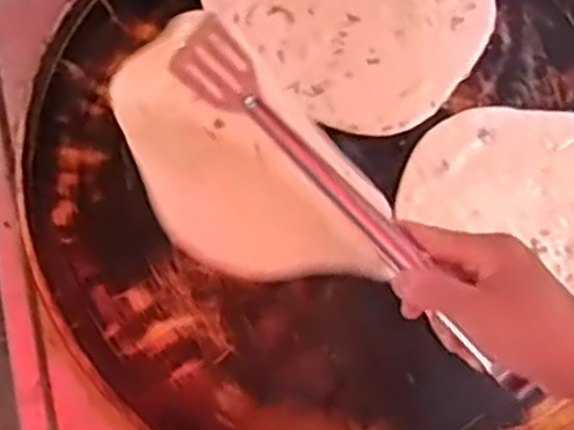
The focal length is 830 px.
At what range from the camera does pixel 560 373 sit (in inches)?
17.53

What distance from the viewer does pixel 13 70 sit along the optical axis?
72.9 cm

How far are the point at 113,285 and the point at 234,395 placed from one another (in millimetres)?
125

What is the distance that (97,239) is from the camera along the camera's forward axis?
2.100 ft

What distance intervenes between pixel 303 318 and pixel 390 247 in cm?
15.6

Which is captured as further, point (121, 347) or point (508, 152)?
point (508, 152)

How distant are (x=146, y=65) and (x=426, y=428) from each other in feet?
1.075

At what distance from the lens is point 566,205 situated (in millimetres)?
687

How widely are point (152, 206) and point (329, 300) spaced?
0.156m

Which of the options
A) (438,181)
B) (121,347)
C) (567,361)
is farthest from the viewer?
(438,181)

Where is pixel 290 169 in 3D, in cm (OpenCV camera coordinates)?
(0.2, -2.8, 51.6)

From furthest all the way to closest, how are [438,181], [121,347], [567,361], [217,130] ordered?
[438,181], [121,347], [217,130], [567,361]

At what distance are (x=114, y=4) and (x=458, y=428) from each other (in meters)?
0.453

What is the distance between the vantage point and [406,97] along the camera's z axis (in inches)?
27.95

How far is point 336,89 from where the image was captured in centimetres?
70.9

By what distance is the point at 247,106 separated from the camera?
519 millimetres

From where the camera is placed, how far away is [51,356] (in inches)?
25.13

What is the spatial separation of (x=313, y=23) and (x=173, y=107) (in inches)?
8.97

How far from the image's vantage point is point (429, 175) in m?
0.683

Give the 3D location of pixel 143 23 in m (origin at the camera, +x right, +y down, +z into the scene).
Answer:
(-0.126, -0.167, 0.714)

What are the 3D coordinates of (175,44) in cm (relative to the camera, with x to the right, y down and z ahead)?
(-7.2, -11.1, 53.2)

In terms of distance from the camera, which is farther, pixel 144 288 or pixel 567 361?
pixel 144 288

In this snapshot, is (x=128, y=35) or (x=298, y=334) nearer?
(x=298, y=334)
